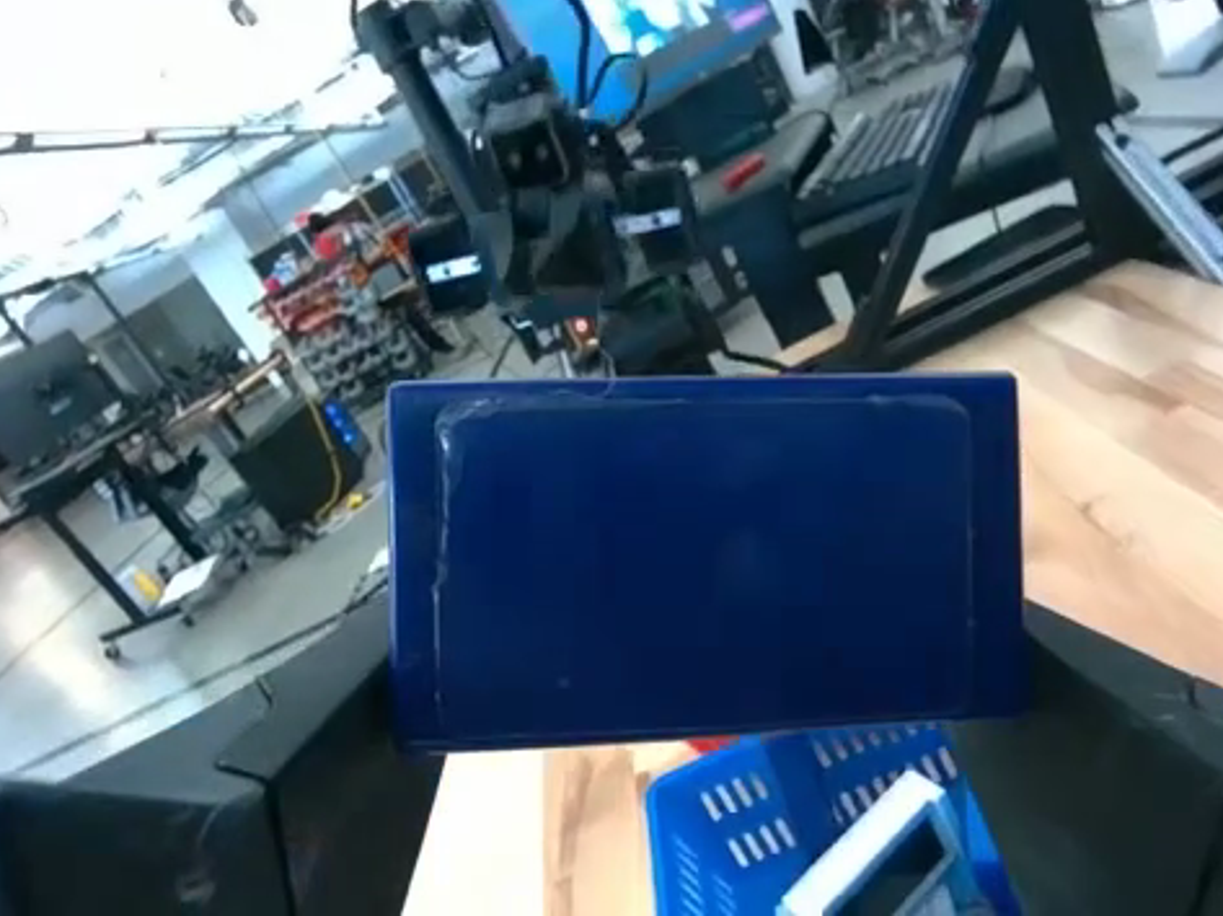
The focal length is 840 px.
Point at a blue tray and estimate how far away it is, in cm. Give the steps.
Position in the image: (709, 555)
Opposite edges: (391, 567), (1019, 554)
Size in pixels = √((1019 - 391)² + (567 - 554)²) = 628 px
Real size ≈ 6.0 cm
Distance = focal length · real size / size in pixels = 840 · 6.0 / 628 = 8.0 cm
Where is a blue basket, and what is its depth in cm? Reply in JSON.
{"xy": [756, 808], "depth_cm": 33.4}
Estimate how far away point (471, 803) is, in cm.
47.4
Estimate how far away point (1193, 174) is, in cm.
66.4
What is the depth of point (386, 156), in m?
4.72
